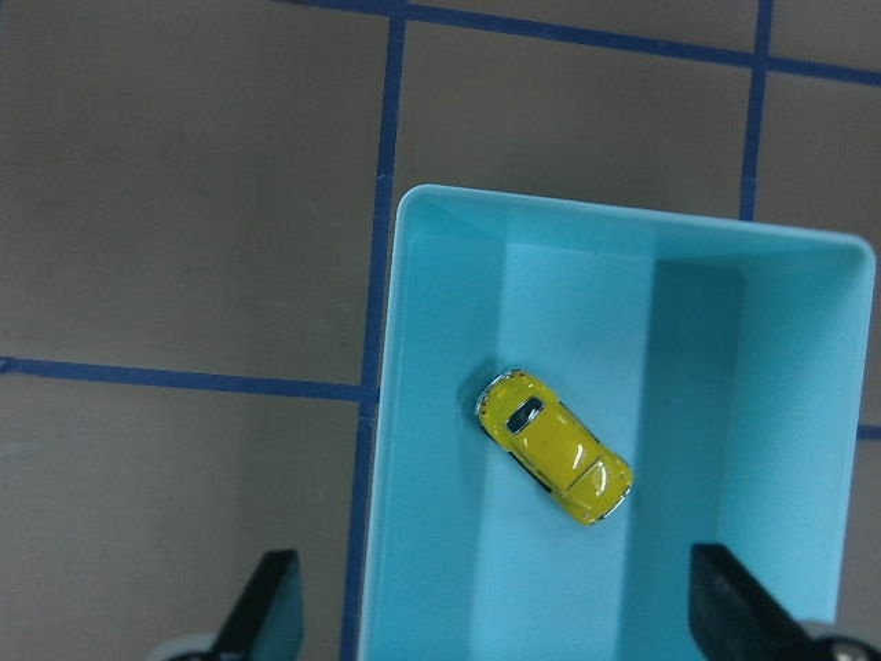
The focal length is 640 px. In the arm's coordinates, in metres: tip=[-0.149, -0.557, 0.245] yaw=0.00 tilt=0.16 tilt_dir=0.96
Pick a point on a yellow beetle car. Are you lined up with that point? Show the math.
Yellow beetle car: pixel (521, 413)
Where the gripper would land: (427, 432)
Offset right in the image ≈ 0.053 m
Offset up in the image ≈ 0.013 m
Image right, in the arm's axes = (cos(yaw), sin(yaw)) = (cos(0.00), sin(0.00)) = (1.000, 0.000)
Image up, in the arm's axes = (-sin(yaw), cos(yaw)) = (0.000, 1.000)
Move = offset right × image right + offset up × image up = 0.053 × (1.000, 0.000) + 0.013 × (0.000, 1.000) = (0.053, 0.013) m
Goal = tip + move = (-0.149, -0.557) + (0.053, 0.013) = (-0.096, -0.544) m
Distance to move = √(0.053² + 0.013²) = 0.055 m
Lined up (within 0.02 m)? 0.055 ≥ 0.02, so no
